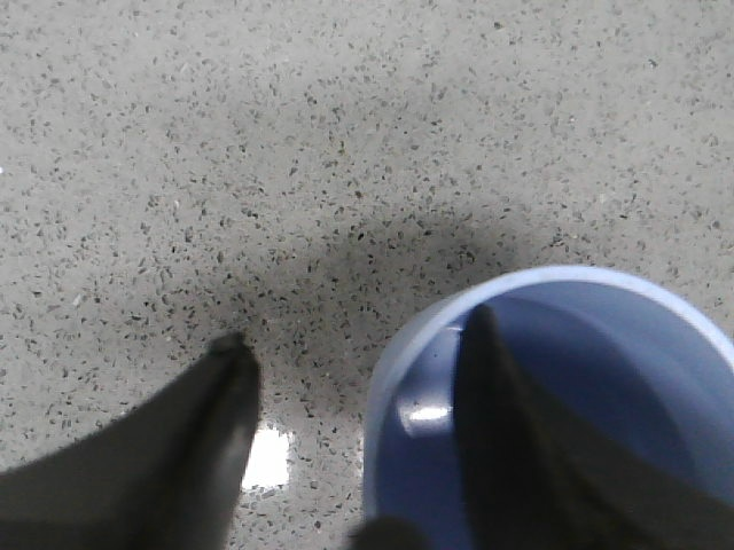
Work out which of point (x=368, y=430) and point (x=658, y=17) is closer to the camera.
point (x=368, y=430)

Find out if point (x=13, y=23) is farther than 300 mm from the camera
No

I'm wondering how far point (x=658, y=17) is from point (x=368, y=430). Give it in millimeters. Roughly is fine.
213

How far back from the lens is point (x=215, y=281), in millimeters? Roughly is fine.
207

What's the camera depth reading for point (x=650, y=225), in millimeters? Roughly is fine.
218

